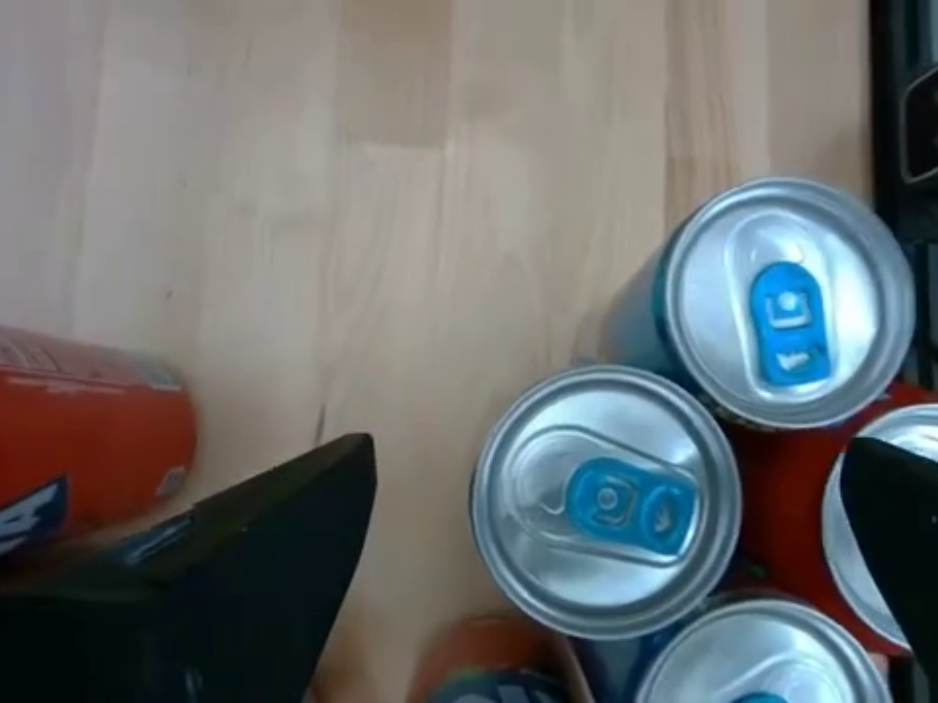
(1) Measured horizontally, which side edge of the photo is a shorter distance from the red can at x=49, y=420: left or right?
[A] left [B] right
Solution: A
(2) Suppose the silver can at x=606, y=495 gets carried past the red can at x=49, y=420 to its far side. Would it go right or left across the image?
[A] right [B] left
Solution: B
